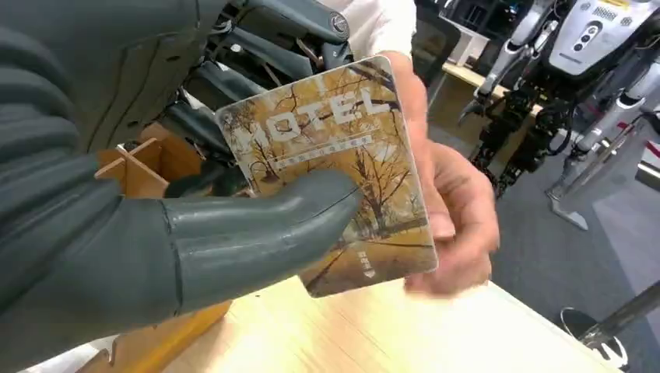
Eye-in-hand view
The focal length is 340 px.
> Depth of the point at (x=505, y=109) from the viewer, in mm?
1926 millimeters
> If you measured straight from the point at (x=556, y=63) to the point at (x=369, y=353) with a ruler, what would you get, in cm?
184.2 centimeters
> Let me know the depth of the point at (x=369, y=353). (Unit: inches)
12.6 inches
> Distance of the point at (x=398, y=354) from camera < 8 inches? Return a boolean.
false
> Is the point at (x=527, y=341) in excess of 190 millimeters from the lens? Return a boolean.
true
